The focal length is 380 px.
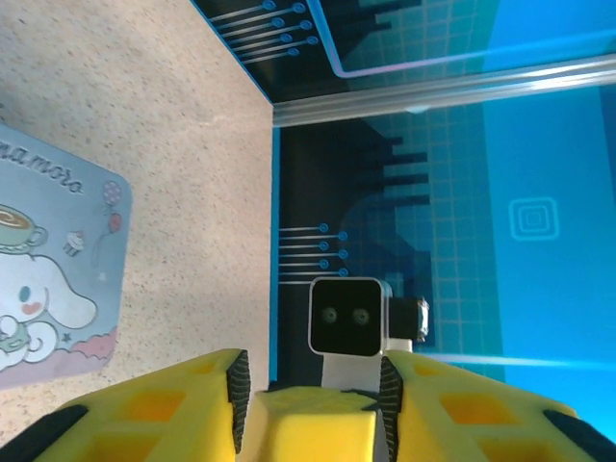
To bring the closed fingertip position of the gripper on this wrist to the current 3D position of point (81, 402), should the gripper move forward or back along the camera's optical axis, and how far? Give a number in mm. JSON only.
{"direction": "back", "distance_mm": 29}

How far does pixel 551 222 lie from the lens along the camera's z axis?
65.1 centimetres

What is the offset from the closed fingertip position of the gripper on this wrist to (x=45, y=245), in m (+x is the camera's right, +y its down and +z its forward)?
(-0.145, -0.026, 0.110)

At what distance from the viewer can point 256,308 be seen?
25.38 inches

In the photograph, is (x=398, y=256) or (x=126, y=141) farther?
(x=398, y=256)

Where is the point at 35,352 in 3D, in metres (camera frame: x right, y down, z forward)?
(-0.144, 0.064, 0.195)

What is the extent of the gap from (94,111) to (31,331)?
21.7cm

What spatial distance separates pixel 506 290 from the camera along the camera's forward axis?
65.5cm

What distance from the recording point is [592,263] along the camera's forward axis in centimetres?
62.3

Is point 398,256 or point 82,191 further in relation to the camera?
point 398,256

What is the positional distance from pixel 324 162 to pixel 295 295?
0.29 metres

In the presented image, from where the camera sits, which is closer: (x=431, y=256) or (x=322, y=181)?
(x=431, y=256)

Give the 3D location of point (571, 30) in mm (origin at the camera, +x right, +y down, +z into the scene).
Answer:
(421, -320, 594)

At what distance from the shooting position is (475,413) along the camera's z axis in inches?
2.71

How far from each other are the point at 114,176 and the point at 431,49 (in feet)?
1.90

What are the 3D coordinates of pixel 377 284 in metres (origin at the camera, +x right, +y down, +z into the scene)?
(0.038, 0.029, 0.202)

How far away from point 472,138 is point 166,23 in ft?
1.84

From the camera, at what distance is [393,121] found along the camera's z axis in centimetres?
76.5

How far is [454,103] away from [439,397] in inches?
30.17

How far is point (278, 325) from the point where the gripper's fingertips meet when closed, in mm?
691

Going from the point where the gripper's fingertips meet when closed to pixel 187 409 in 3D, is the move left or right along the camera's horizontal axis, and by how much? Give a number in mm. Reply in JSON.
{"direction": "left", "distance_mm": 22}

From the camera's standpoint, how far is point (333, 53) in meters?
0.64

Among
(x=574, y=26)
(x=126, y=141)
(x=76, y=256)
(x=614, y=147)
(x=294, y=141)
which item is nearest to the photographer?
(x=76, y=256)

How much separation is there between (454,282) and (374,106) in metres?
0.38

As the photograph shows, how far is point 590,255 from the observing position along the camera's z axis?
24.62 inches

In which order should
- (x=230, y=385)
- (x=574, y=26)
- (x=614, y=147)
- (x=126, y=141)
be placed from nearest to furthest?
1. (x=230, y=385)
2. (x=126, y=141)
3. (x=574, y=26)
4. (x=614, y=147)

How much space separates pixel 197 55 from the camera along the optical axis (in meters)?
0.50
